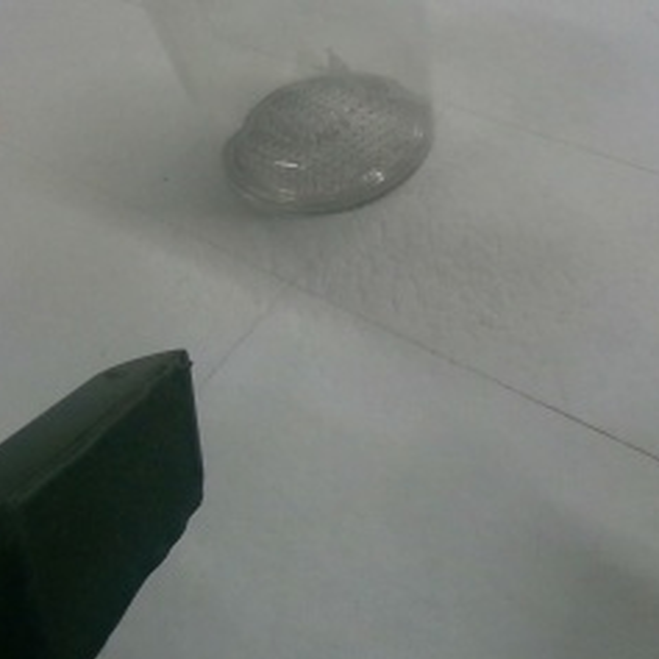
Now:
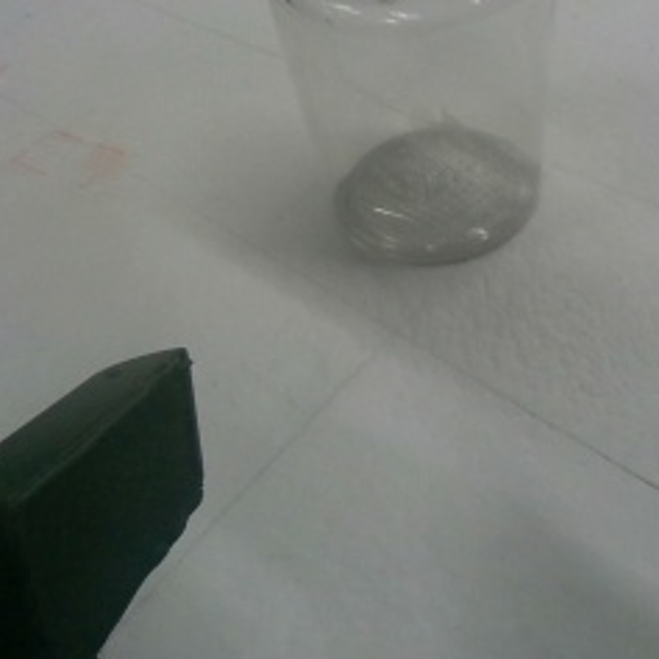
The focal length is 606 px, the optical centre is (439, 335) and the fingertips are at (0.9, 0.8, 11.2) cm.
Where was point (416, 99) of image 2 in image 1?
[301, 46]
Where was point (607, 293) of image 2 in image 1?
[504, 227]
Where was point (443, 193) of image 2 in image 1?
[335, 139]
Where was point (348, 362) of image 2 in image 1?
[244, 318]
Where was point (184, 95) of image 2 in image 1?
[52, 56]
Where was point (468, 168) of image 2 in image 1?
[359, 112]
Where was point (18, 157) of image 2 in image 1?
out of view
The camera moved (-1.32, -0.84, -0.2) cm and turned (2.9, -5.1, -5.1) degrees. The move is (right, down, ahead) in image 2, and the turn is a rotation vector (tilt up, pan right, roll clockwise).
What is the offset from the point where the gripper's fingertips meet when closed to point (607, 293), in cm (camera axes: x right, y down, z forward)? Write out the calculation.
Match in image 1: (504, 227)
Lens distortion: small
Corrected for the turn = (504, 227) rotated by (-2.9, 5.1, 5.1) degrees = (567, 266)
Parallax in x = 567 - 607 = -40 px
Pixels from centre = 567 - 439 = 128 px
Depth = (focal length × move right - pixels from centre × move ahead) / parallax = (606 × (-1.32) - 128 × (-0.2)) / (-40) = (-799.92 - (-25.6)) / (-40) = -774.32 / (-40) = 19.4 cm
Right of the camera = (x - centre x) × depth / focal length = (607 - 439) × 19.4 / 606 = 5.4 cm
Down from the camera = (y - centre y) × depth / focal length = (293 - 335) × 19.4 / 606 = -1.3 cm
From the fingertips = (right, down, depth) - fingertips = (5.4, -1.3, 19.4) - (0.9, 0.8, 11.2) = (4.5, -2.1, 8.2) cm
Between the fingers? no
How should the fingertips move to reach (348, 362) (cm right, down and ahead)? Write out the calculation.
Match in image 1: (244, 318)
Lens distortion: small
Corrected for the turn = (244, 318) rotated by (-2.9, 5.1, 5.1) degrees = (303, 334)
Parallax in x = 303 - 348 = -45 px
Pixels from centre = 303 - 439 = -136 px
Depth = (focal length × move right - pixels from centre × move ahead) / parallax = (606 × (-1.32) - (-136) × (-0.2)) / (-45) = (-799.92 - 27.2) / (-45) = -827.12 / (-45) = 18.4 cm
Right of the camera = (x - centre x) × depth / focal length = (348 - 439) × 18.4 / 606 = -2.8 cm
Down from the camera = (y - centre y) × depth / focal length = (362 - 335) × 18.4 / 606 = 0.8 cm
From the fingertips = (right, down, depth) - fingertips = (-2.8, 0.8, 18.4) - (0.9, 0.8, 11.2) = (-3.7, 0.0, 7.2) cm
Between the fingers? no
